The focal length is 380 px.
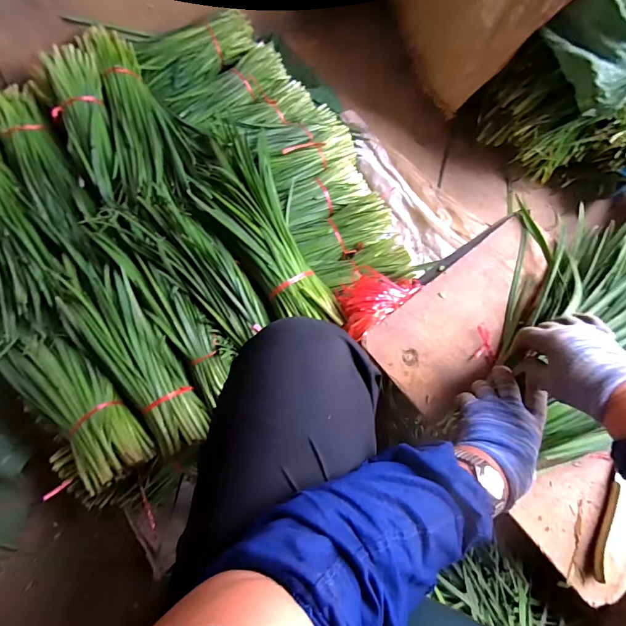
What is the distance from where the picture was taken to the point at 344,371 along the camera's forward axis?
33.8cm

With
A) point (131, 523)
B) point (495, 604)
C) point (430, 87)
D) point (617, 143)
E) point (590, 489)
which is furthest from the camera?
point (430, 87)

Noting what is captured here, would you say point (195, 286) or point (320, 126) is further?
point (320, 126)

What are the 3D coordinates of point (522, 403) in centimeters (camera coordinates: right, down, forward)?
(24.2, 10.5, 43.9)

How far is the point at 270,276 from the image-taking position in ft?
2.015

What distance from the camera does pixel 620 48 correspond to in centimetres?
68.3

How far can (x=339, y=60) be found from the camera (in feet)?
3.627

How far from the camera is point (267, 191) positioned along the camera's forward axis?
2.279 ft

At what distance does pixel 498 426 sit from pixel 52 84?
90.2 centimetres

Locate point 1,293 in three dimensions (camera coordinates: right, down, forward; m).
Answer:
(-0.516, -0.032, 0.630)

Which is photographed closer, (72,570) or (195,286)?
(195,286)

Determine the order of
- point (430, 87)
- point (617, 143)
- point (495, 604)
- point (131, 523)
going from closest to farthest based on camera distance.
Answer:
point (495, 604)
point (131, 523)
point (617, 143)
point (430, 87)

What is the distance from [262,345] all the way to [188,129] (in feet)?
1.862

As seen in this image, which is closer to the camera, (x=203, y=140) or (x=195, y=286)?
(x=195, y=286)

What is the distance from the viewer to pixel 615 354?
1.258 ft

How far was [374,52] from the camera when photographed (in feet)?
3.587

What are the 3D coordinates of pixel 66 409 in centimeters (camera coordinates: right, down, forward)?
(-37.1, 14.5, 57.2)

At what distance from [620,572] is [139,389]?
0.679 metres

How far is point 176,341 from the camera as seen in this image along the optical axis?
0.622 metres

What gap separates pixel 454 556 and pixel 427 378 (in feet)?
0.846

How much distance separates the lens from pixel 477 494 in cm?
32.4

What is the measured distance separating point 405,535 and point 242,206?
527 millimetres

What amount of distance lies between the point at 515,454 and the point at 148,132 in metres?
0.768
